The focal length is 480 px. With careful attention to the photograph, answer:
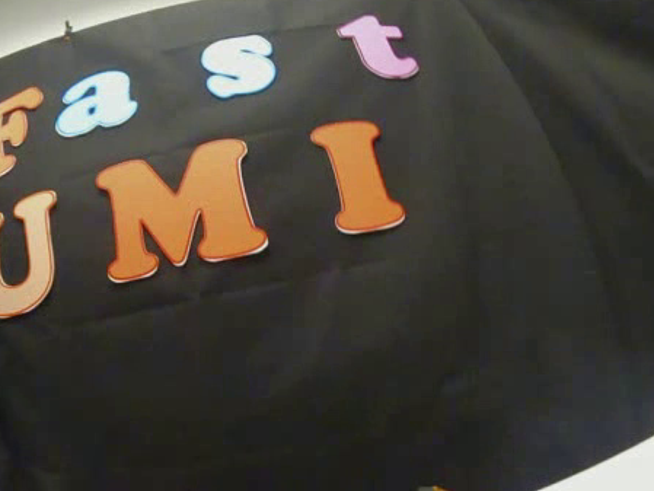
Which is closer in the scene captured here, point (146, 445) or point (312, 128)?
point (146, 445)

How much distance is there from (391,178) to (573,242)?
506mm

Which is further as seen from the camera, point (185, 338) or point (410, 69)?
point (410, 69)

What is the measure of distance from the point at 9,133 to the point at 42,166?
9.28 inches

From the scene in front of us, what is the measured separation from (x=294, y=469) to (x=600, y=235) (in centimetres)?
102.7

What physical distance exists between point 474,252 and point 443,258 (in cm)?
8.9

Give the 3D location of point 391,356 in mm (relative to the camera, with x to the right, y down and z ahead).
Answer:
(151, 290, 1070)

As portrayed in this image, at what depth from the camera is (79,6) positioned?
140.9 cm

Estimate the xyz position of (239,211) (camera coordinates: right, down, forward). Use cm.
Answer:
(-20.7, -9.5, 112.7)

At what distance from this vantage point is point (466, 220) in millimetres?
1169

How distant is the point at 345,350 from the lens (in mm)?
1068

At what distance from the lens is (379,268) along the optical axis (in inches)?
44.19

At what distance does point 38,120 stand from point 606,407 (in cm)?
185.1

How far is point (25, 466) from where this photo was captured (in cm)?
99.9

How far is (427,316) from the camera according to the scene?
1.097 meters

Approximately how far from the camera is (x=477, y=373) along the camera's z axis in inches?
42.85

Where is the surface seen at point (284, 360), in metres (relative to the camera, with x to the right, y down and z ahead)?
(-0.097, 0.302, 1.065)

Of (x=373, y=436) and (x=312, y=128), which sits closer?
(x=373, y=436)

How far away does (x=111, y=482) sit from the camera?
988 mm

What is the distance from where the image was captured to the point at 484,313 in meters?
1.124

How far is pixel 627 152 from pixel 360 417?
1.003 m
